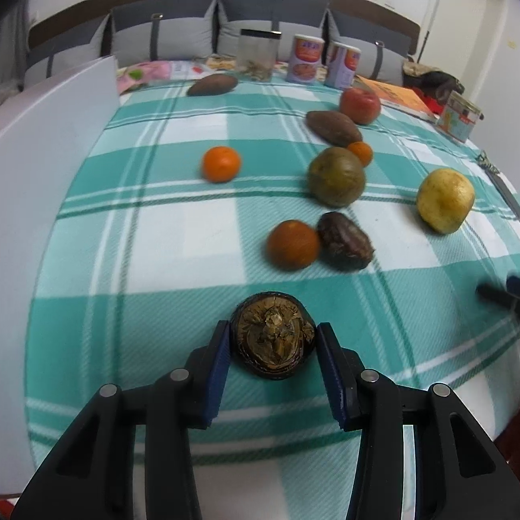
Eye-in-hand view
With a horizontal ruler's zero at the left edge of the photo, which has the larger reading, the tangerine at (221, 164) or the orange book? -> the orange book
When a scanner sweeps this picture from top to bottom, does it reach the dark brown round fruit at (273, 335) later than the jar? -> yes
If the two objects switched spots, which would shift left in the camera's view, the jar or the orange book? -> the orange book
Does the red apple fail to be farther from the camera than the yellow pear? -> no
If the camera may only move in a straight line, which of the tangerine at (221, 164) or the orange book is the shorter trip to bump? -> the tangerine
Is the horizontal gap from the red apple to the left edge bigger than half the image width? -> yes
